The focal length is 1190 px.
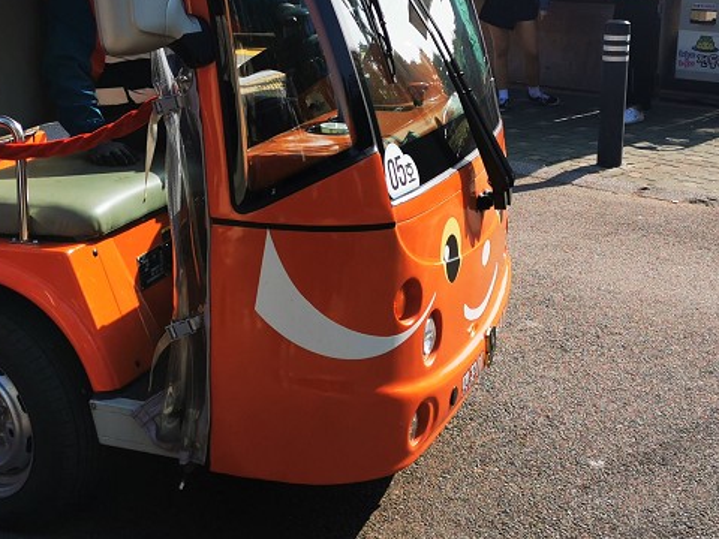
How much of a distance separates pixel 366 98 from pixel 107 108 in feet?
5.79

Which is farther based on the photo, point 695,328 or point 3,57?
point 695,328

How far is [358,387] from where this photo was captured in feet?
11.0

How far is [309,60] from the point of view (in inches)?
130

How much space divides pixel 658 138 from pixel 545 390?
5615 mm

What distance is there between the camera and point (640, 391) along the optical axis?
508cm

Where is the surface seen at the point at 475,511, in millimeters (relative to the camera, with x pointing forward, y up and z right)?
(4107, -815, 389)

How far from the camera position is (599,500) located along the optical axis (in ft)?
13.8

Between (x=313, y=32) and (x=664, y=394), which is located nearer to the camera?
(x=313, y=32)

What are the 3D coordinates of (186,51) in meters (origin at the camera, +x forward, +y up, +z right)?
(3.24, 0.60, -0.48)

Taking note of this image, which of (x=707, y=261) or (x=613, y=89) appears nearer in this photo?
(x=707, y=261)

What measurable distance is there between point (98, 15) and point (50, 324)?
102 cm

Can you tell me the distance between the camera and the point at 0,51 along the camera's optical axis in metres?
4.67

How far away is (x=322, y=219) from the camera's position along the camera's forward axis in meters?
3.27

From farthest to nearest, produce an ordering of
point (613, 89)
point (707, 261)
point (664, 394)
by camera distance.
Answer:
point (613, 89) → point (707, 261) → point (664, 394)

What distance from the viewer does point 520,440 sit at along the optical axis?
4.62 metres

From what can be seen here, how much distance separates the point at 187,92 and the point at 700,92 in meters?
9.19

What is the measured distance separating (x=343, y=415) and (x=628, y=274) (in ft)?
11.8

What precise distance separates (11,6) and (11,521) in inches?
83.3

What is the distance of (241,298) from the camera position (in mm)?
3334

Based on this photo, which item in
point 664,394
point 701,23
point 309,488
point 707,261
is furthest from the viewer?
point 701,23

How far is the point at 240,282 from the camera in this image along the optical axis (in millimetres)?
3327

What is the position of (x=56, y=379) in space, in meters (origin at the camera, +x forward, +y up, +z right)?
(3.55, -0.33, -0.91)
